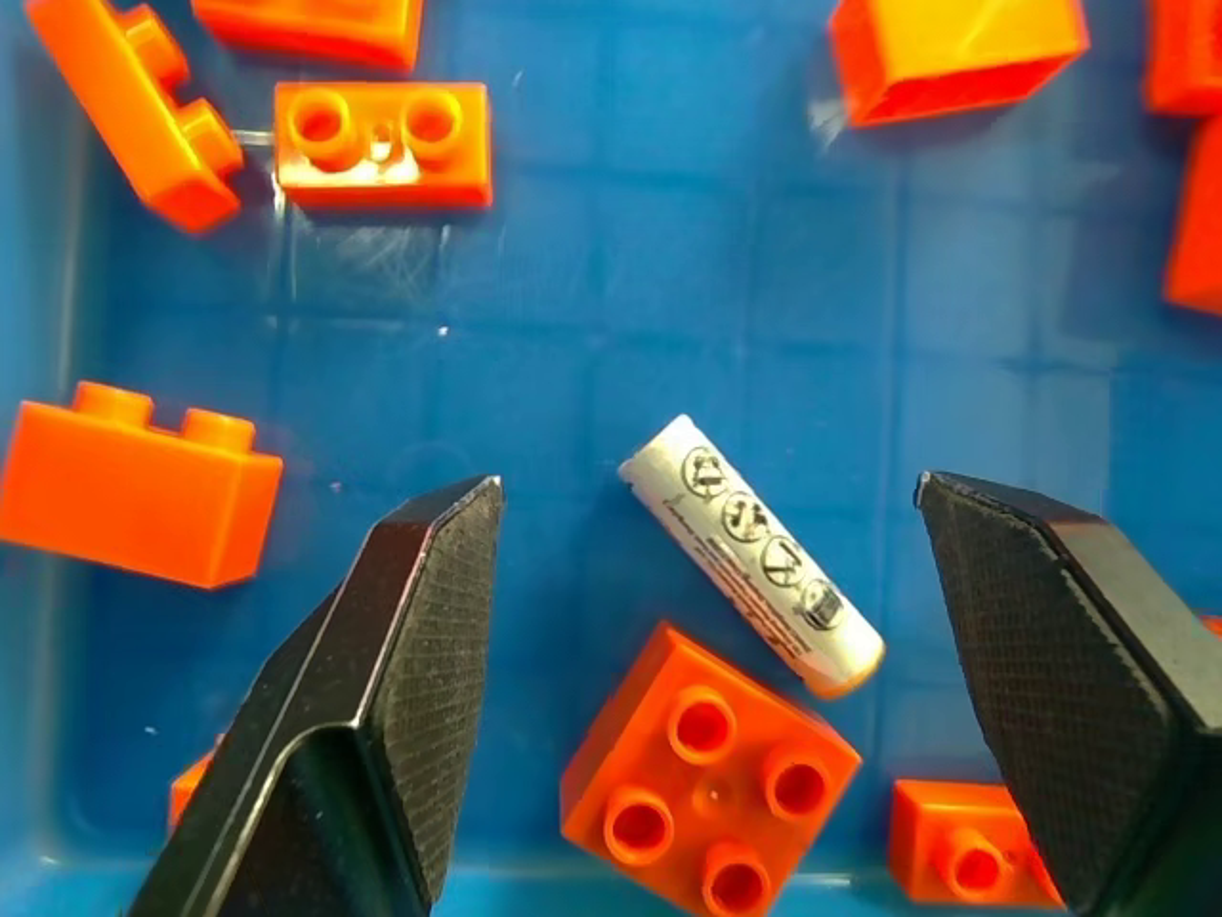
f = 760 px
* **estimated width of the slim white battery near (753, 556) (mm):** 15
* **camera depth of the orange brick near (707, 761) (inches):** 4.4
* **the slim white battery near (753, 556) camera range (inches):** 4.7
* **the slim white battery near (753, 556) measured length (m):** 0.052
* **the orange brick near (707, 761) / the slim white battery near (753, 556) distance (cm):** 3.2
